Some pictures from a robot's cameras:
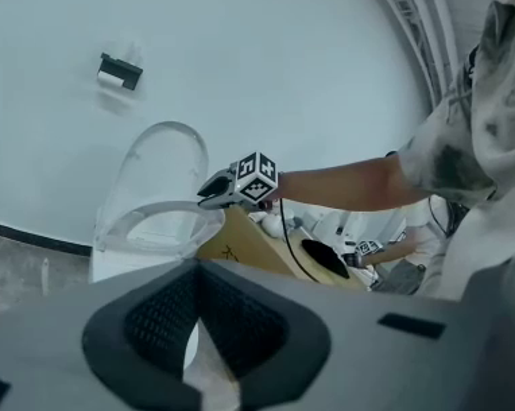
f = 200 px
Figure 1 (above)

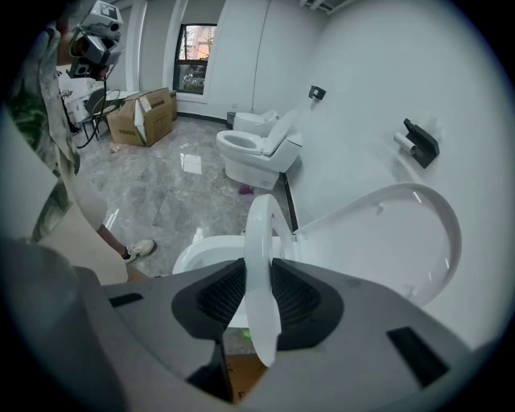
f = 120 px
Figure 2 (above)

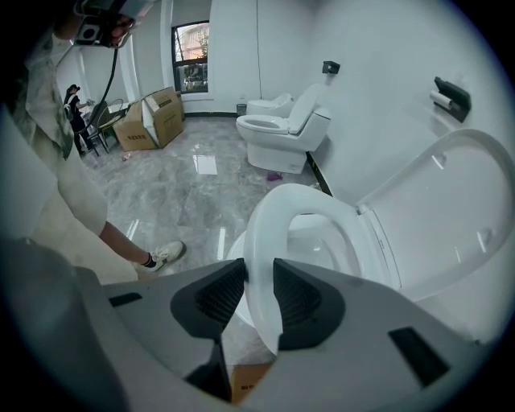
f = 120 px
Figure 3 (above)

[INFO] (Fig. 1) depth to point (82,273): 91 centimeters
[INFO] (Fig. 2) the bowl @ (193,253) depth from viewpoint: 42 centimeters
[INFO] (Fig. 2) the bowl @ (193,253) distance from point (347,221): 59 centimeters
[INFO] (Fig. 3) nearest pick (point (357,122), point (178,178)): Point (357,122)
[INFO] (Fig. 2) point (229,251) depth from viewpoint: 50 centimeters
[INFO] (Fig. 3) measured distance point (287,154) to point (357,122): 65 centimeters
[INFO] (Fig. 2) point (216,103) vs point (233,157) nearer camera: Point (233,157)
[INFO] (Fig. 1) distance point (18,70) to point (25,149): 36 centimeters
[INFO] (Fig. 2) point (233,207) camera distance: 112 centimeters
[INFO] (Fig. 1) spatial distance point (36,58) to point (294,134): 146 centimeters
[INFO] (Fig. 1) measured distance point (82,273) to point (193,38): 142 centimeters
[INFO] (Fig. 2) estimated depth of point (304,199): 109 centimeters
